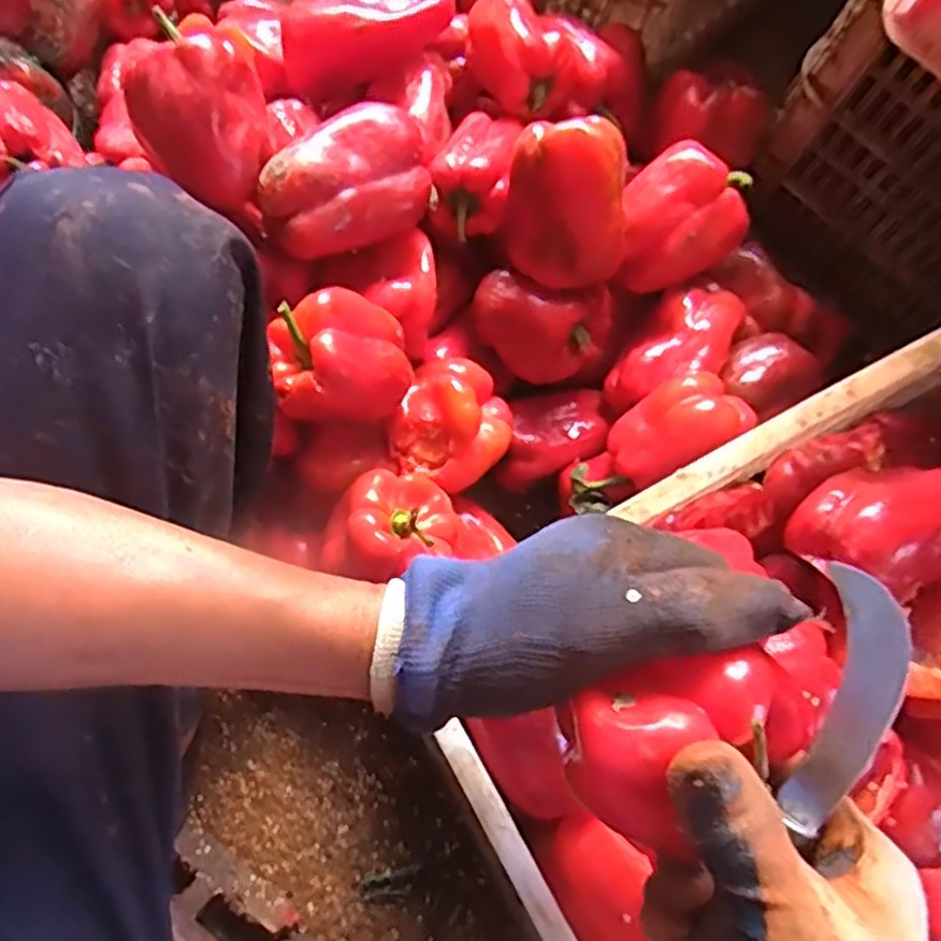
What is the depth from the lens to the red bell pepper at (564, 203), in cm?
55.5
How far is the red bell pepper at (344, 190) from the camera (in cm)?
54.3
